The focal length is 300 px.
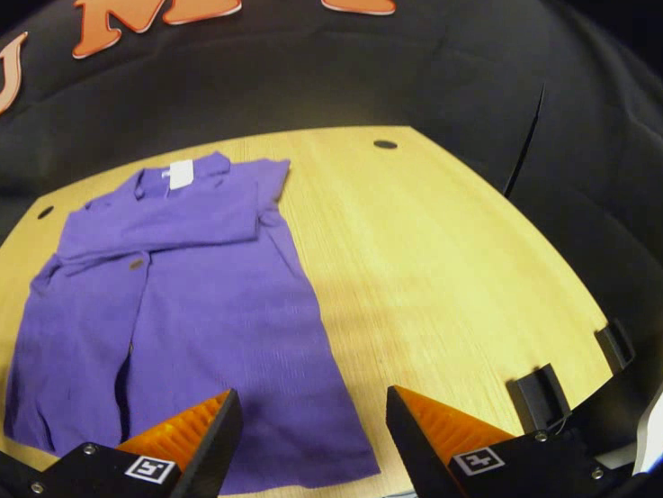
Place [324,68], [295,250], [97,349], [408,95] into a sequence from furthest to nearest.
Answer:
[408,95]
[324,68]
[295,250]
[97,349]

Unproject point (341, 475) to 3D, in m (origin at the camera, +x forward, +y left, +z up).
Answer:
(0.147, -0.013, -0.184)

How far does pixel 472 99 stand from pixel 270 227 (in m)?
0.723

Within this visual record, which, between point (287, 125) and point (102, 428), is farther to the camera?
point (287, 125)

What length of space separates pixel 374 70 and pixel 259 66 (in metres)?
0.259

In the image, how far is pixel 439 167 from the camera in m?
0.554

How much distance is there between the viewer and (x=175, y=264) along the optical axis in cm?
30.1

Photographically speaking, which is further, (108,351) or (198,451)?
(108,351)

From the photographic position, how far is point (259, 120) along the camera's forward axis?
2.008ft

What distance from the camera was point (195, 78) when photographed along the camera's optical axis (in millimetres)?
455

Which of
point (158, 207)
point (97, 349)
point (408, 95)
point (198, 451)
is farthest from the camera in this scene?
point (408, 95)

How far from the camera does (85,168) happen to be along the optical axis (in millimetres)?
521

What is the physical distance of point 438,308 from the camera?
28.0 cm

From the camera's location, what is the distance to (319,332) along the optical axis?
24.8 centimetres

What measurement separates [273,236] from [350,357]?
0.186 meters

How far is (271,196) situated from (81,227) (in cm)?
33.9

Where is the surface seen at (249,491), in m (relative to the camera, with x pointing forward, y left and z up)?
(0.130, 0.054, -0.197)

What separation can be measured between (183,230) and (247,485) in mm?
326

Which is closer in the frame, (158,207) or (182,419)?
(182,419)

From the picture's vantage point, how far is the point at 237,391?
7.69 inches

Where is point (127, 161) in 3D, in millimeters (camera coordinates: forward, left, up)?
(573, 509, 274)

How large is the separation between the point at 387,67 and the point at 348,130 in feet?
0.716

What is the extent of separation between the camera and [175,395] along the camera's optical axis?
18.4cm
